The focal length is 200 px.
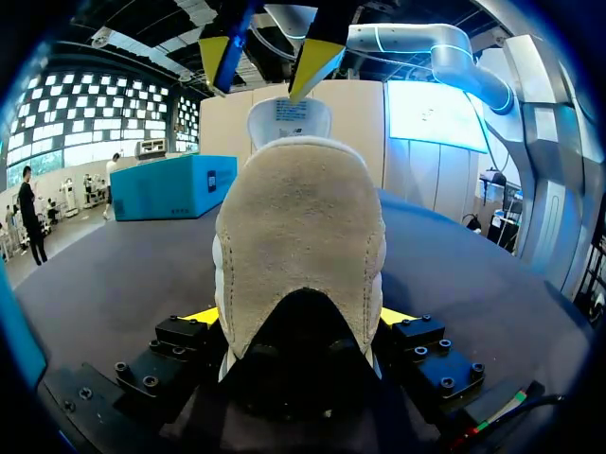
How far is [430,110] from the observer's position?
4.489 ft

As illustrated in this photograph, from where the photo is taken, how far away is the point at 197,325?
73 mm

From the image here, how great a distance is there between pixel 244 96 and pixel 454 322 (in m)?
2.85

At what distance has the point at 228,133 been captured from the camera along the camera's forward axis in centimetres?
230.6

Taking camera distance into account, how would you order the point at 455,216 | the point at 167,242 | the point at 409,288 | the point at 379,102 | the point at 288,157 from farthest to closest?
the point at 455,216 > the point at 379,102 > the point at 167,242 > the point at 409,288 > the point at 288,157

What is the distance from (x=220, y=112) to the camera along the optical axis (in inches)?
86.91

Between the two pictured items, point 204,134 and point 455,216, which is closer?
point 455,216

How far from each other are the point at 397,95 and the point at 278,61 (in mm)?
4766

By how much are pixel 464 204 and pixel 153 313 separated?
2.99m

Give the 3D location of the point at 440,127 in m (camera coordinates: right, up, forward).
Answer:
(1.326, 0.995, 1.365)

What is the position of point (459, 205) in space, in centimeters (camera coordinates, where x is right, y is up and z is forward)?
(211.6, 34.8, 204.3)

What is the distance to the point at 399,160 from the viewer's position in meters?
1.96

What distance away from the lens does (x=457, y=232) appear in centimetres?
34.0

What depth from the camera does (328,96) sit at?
1.90 meters

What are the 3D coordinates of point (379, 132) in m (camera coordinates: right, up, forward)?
(0.862, 1.093, 1.902)

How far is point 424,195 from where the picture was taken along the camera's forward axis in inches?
83.65

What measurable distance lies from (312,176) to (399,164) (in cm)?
232.8

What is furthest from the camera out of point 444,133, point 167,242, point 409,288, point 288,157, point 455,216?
point 455,216

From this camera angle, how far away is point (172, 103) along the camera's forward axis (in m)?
4.21

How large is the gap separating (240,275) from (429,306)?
168 mm

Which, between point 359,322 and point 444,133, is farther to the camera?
point 444,133

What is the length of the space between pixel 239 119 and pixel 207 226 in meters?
2.45

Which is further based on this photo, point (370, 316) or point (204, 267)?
point (204, 267)
